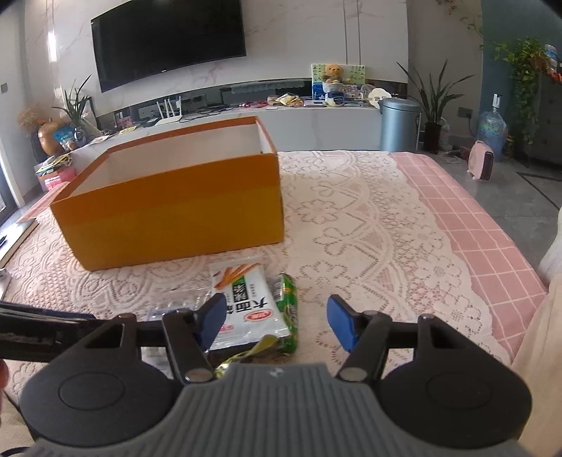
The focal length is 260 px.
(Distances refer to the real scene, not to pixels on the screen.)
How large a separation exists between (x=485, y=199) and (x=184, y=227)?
1.550 m

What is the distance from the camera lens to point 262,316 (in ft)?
0.683

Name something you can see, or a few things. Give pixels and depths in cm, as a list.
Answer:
- black screen (169, 39): 132.2 cm
- grey bin (399, 125): 136.6 cm

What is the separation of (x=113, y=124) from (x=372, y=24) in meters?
2.202

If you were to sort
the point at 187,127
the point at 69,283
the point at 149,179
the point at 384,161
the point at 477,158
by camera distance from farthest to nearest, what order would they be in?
the point at 477,158
the point at 384,161
the point at 187,127
the point at 69,283
the point at 149,179

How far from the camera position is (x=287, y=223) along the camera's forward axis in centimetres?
36.3

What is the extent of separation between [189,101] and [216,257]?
5.981 feet

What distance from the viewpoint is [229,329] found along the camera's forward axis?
199 mm

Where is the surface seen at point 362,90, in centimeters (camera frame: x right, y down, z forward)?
(59.5, -102.9, 157.9)

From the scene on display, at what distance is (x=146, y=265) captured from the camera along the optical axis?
1.027 ft

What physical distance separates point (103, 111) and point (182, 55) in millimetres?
904

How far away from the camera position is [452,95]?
50.28 inches

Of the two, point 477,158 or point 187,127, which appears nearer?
point 187,127

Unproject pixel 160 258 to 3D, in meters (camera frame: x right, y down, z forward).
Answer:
(-0.151, 0.028, 0.314)

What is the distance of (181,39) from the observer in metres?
1.337

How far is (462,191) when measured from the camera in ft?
1.352

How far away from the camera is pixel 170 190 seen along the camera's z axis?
260mm
